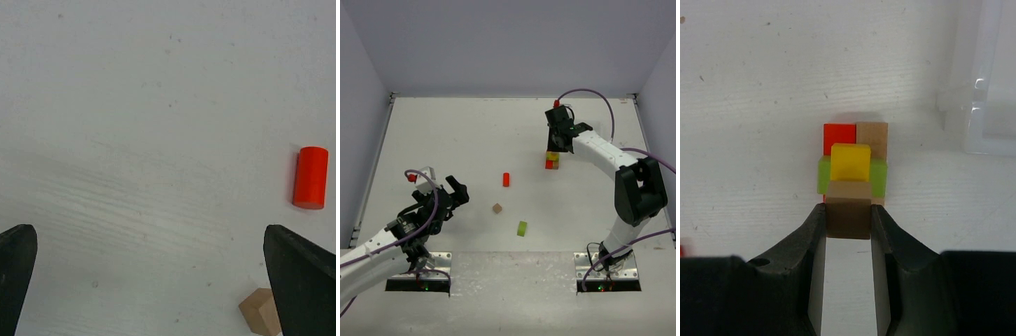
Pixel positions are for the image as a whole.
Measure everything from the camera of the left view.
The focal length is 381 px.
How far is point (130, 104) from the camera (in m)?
0.278
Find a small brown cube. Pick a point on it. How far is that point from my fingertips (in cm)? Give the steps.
Where the fingertips would meet: pixel (145, 253), depth ≈ 14.8 cm
Small brown cube: pixel (260, 312), depth ≈ 26.3 cm
Ahead = object depth - fingertip depth = 26.3 - 14.8 = 11.5 cm
Right of the fingertips ≈ 7.3 cm
Down from the fingertips ≈ 6.0 cm
Straight-line distance = √(ahead² + right² + down²) = √(11.5² + 7.3² + 6.0²) = 14.9 cm
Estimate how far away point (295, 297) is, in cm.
11.5
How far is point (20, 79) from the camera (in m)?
0.248
